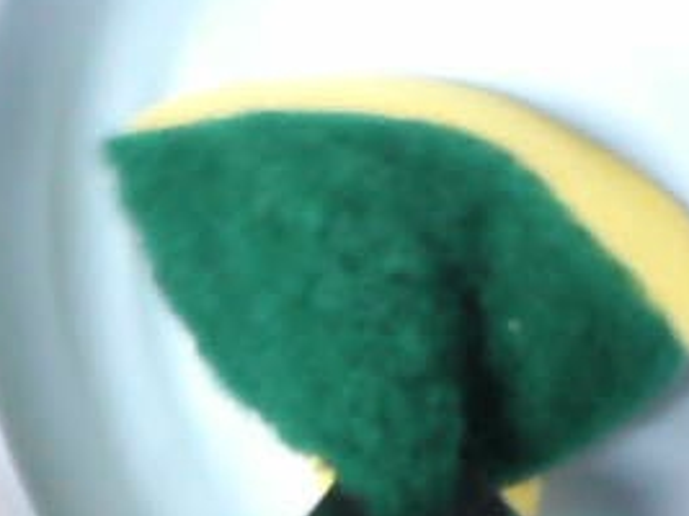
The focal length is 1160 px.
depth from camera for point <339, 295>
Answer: about 14.6 cm
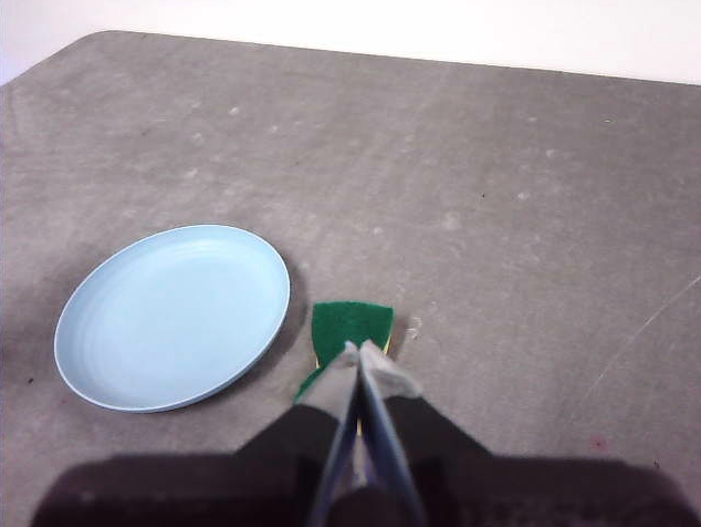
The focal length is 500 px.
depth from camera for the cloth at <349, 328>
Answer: about 39.0 cm
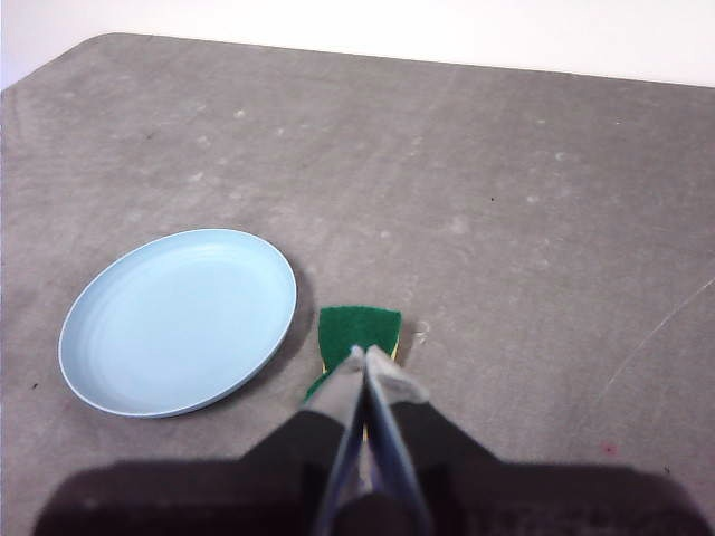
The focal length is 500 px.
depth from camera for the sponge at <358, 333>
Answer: about 38.9 cm
